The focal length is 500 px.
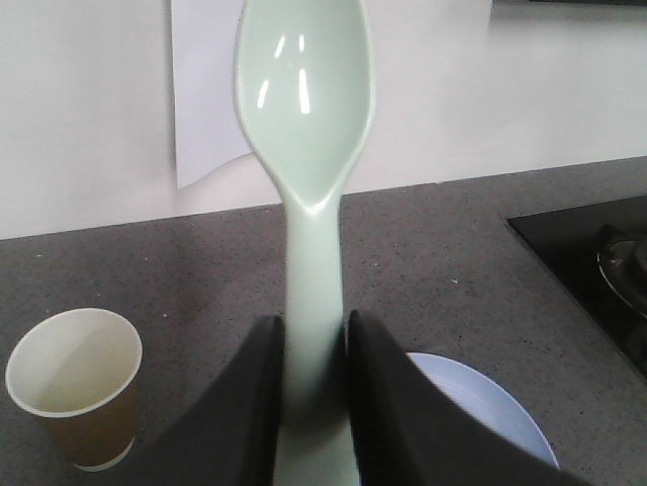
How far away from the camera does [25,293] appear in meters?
0.55

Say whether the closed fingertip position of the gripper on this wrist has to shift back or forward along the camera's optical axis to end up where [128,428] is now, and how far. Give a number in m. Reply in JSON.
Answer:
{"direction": "forward", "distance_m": 0.294}

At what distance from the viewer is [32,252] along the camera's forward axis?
23.31 inches

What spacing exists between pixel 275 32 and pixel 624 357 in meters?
0.64

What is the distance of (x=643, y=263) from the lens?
2.202 ft

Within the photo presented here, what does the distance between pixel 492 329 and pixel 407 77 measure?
334 millimetres

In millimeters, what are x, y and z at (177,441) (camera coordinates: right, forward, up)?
(-18, 67, -30)

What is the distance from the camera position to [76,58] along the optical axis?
0.49m

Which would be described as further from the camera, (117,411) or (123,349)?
(123,349)

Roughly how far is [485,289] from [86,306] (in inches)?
19.07

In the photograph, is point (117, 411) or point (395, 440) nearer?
point (395, 440)

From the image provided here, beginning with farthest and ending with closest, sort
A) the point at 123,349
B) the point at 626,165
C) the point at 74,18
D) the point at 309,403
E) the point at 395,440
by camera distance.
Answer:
the point at 626,165 → the point at 74,18 → the point at 123,349 → the point at 309,403 → the point at 395,440

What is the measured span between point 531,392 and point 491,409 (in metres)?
0.07

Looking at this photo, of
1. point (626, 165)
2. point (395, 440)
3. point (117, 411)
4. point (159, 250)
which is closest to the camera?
point (395, 440)

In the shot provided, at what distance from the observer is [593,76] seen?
76.9cm

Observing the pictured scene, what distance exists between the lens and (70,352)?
410 millimetres

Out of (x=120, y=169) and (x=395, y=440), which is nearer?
(x=395, y=440)

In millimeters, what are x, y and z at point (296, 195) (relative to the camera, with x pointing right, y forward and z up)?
(-4, 118, 6)

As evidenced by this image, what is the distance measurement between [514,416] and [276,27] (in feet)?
1.61

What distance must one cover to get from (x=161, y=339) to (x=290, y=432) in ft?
1.50

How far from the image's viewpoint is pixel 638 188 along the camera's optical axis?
87.7 cm

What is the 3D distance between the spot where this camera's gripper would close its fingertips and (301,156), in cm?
4.6

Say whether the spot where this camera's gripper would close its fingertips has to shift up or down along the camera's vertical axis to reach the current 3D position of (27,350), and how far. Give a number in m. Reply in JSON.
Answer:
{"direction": "down", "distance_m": 0.067}

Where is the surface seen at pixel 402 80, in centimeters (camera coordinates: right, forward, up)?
(11.8, 65.0, 18.4)

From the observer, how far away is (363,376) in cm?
8.7

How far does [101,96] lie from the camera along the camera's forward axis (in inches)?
20.77

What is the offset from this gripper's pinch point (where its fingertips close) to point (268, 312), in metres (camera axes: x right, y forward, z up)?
(-0.051, 0.457, -0.075)
